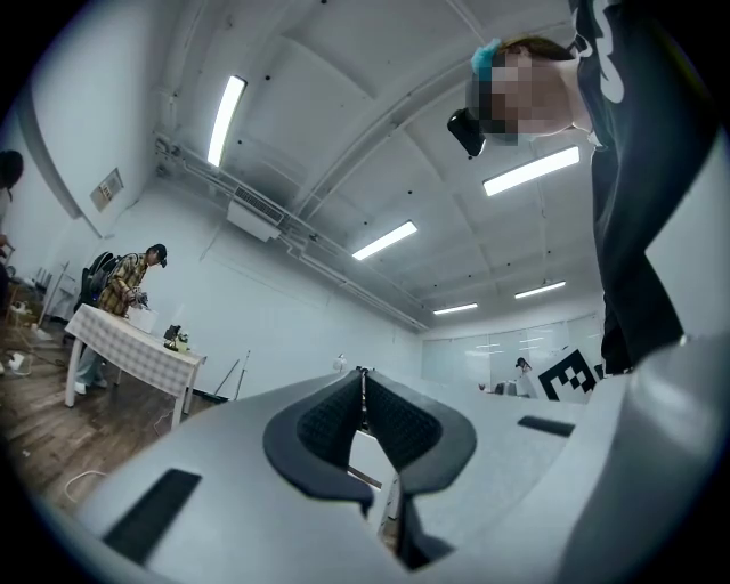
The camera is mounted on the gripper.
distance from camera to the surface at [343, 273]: 161.7 in
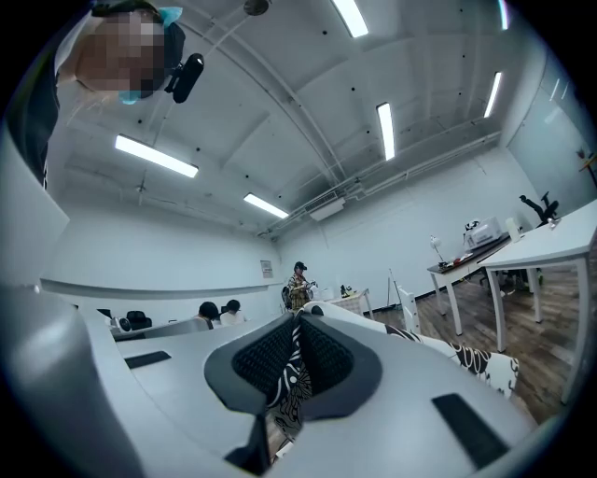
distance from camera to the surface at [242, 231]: 151.3 in
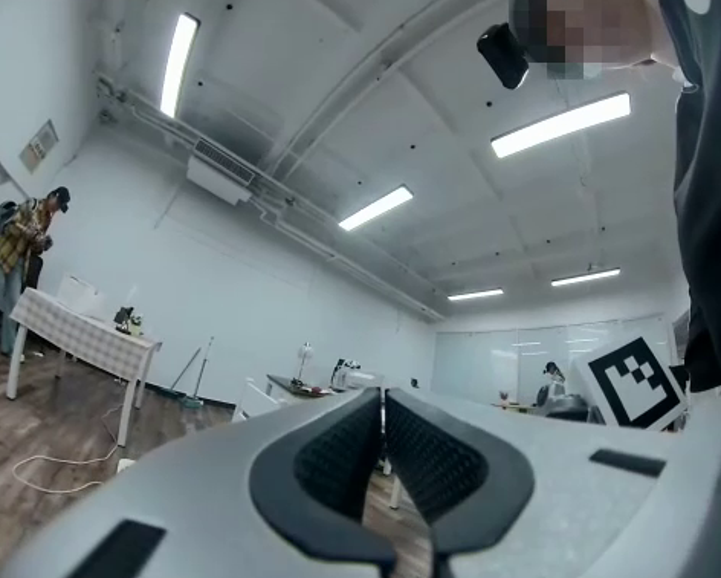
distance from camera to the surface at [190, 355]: 108.7 in
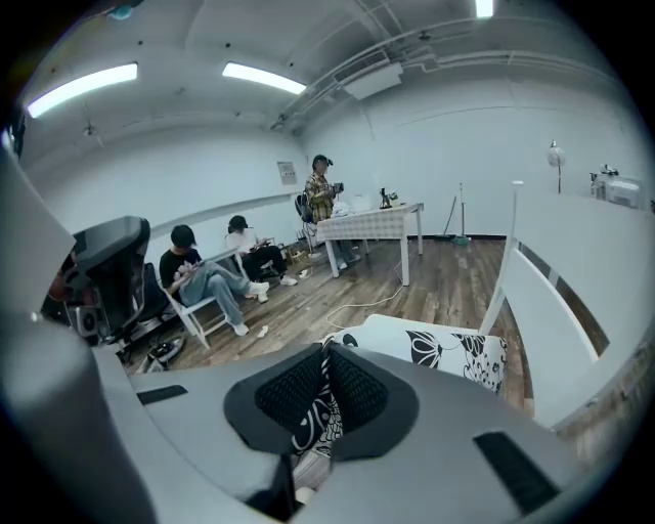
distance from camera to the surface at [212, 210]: 85.4 in
